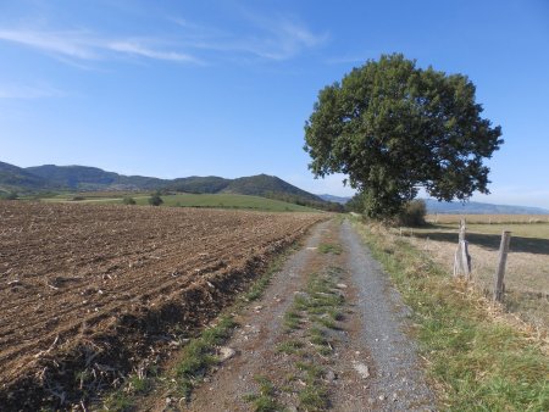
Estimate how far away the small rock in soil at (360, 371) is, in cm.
645.3
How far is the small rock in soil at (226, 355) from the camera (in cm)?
683.0
